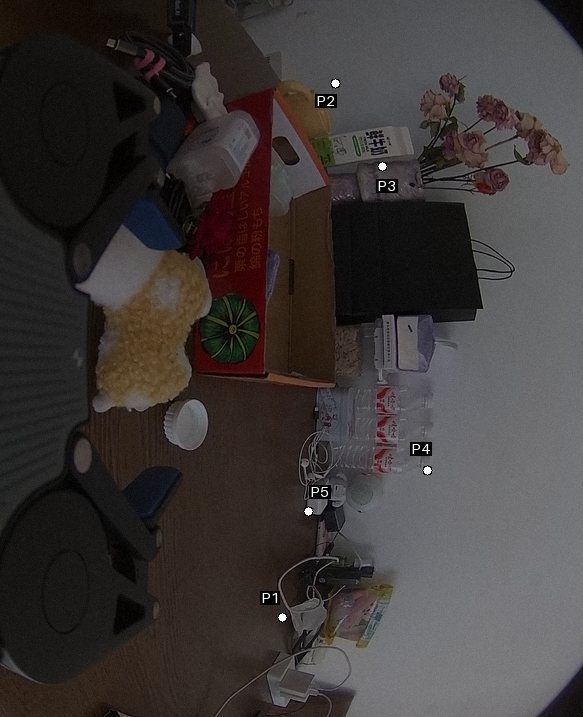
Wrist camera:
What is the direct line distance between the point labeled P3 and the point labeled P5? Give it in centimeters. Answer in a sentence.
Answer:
The distance separating the point labeled P3 and the point labeled P5 is roughly 73.4 centimetres.
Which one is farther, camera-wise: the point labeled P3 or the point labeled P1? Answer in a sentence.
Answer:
Comparing the point labeled P1 and the point labeled P3, the more distant object is the point labeled P3.
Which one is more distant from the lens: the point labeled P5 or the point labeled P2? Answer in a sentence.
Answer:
Between the point labeled P5 and the point labeled P2, the object deeper in the scene is the point labeled P2.
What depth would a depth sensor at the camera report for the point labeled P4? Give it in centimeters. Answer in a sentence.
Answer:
The distance from the camera to the point labeled P4 is 62.5 centimetres.
